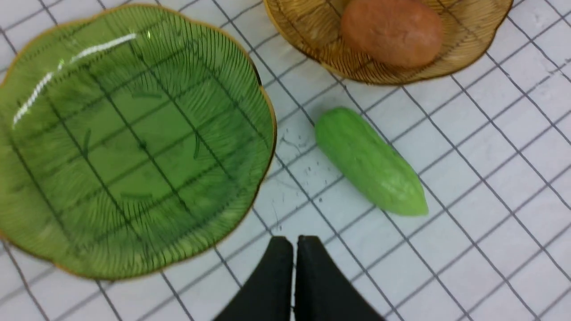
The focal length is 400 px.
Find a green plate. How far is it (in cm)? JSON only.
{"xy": [137, 117], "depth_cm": 38.5}
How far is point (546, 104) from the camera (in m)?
0.410
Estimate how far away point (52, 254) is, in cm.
31.8
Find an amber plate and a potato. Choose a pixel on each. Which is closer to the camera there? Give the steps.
Amber plate: pixel (306, 19), depth ≈ 41.9 cm
Potato: pixel (391, 28), depth ≈ 36.4 cm
Depths: 36.4 < 41.9
Closer to the camera: potato
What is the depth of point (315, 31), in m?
0.417
